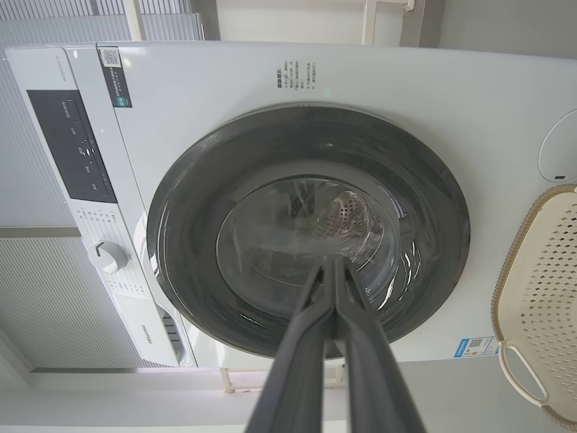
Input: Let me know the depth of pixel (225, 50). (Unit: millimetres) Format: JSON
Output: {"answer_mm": 343}
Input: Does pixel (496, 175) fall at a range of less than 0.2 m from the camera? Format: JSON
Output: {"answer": false}
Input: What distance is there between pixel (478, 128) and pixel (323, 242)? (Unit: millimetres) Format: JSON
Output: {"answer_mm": 296}
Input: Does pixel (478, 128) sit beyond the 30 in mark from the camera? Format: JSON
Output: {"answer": false}
